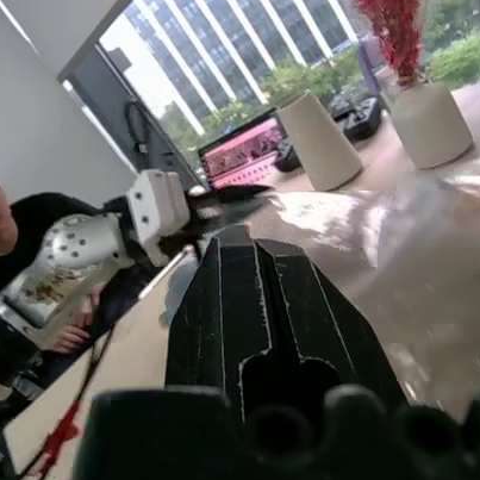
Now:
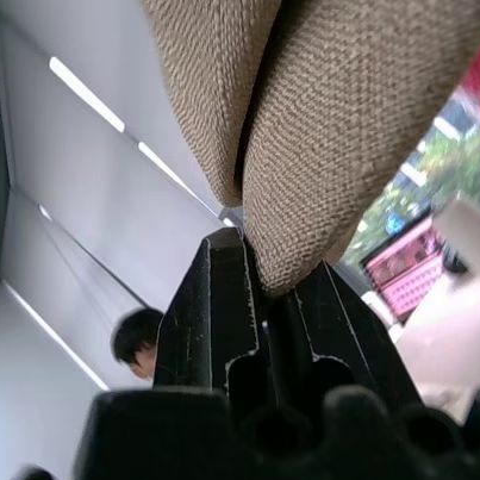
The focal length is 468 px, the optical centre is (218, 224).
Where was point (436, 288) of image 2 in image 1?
[265, 182]
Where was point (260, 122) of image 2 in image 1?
out of view
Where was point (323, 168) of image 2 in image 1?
moved
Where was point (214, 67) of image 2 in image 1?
moved
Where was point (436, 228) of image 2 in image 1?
[280, 118]
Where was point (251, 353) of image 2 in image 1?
on the gripper
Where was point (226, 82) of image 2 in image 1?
moved
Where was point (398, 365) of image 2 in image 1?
on the gripper
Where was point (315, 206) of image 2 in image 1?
moved
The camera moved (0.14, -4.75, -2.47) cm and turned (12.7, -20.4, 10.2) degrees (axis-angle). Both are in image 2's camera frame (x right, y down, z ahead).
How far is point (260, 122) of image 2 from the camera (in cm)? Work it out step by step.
Same point in image 1: out of view, so can't triangulate
Estimated depth ≈ 7.2 cm
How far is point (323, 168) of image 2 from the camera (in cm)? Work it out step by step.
Same point in image 1: it moved, so can't triangulate
Estimated depth ≈ 6.6 cm
